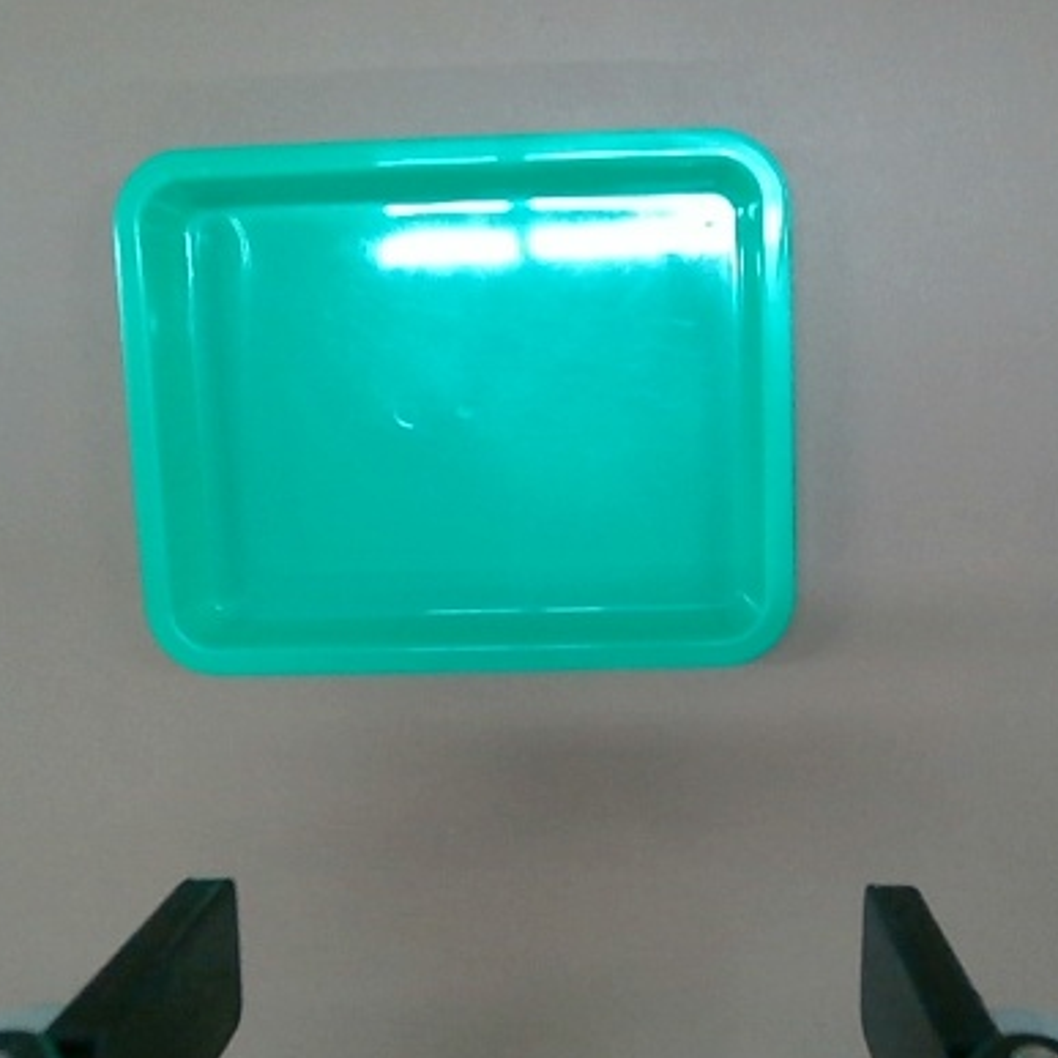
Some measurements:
width of the green tray in scene: 33.4 cm.
the green tray camera depth: 55.3 cm.
